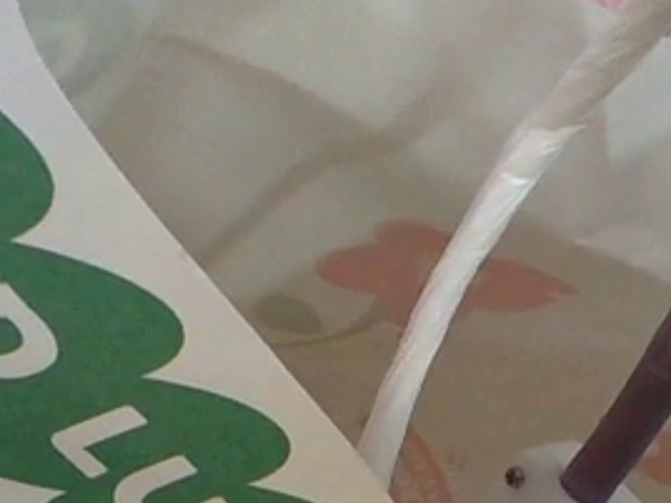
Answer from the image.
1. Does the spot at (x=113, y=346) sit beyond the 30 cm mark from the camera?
No.
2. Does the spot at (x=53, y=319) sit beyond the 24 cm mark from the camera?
No.
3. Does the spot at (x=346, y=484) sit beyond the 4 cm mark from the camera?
Yes.
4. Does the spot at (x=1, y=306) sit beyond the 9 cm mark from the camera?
Yes.
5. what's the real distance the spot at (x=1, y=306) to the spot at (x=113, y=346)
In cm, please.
1.4
